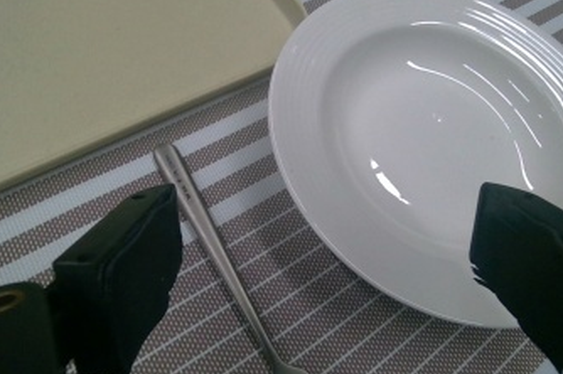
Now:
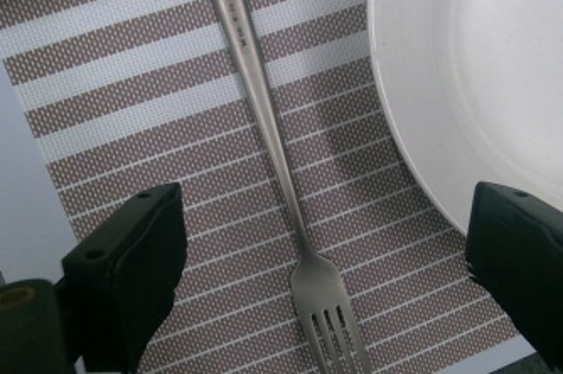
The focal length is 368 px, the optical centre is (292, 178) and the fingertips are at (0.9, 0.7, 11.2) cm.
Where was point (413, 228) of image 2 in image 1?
[369, 318]
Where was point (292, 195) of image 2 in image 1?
[252, 313]
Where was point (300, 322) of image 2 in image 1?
out of view
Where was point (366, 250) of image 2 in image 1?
[333, 350]
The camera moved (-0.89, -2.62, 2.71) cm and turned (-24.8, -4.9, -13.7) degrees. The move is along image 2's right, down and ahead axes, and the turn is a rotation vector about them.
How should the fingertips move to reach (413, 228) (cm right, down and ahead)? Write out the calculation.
Same point in image 1: (369, 318)
Lens distortion: small
With the camera's turn undone = (369, 318) rotated by (24.8, 4.9, 13.7) degrees = (381, 172)
Disparity in y = 172 - 228 = -56 px
Pixels from centre = 172 - 178 = -6 px
Depth = (focal length · move down - pixels from centre · move ahead) / disparity = (368 · (-2.62) - (-6) · 2.71) / (-56) = (-964.16 - (-16.26)) / (-56) = -947.9 / (-56) = 16.9 cm
Right of the camera = (x - centre x) · depth / focal length = (413 - 292) · 16.9 / 368 = 5.6 cm
Down from the camera = (y - centre y) · depth / focal length = (228 - 178) · 16.9 / 368 = 2.3 cm
Offset = (right, down, depth) - fingertips = (5.6, 2.3, 16.9) - (0.9, 0.7, 11.2) = (4.7, 1.6, 5.7) cm
Would the fingertips close on that exact spot? no
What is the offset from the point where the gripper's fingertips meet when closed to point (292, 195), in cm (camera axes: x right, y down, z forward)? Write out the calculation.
Same point in image 1: (252, 313)
Lens distortion: small
With the camera's turn undone = (252, 313) rotated by (24.8, 4.9, 13.7) degrees = (275, 140)
Disparity in y = 140 - 195 = -55 px
Pixels from centre = 140 - 178 = -38 px
Depth = (focal length · move down - pixels from centre · move ahead) / disparity = (368 · (-2.62) - (-38) · 2.71) / (-55) = (-964.16 - (-102.98)) / (-55) = -861.18 / (-55) = 15.7 cm
Right of the camera = (x - centre x) · depth / focal length = (292 - 292) · 15.7 / 368 = 0.0 cm
Down from the camera = (y - centre y) · depth / focal length = (195 - 178) · 15.7 / 368 = 0.7 cm
Offset = (right, down, depth) - fingertips = (0.0, 0.7, 15.7) - (0.9, 0.7, 11.2) = (-0.9, 0.0, 4.5) cm
Would the fingertips close on that exact spot? no
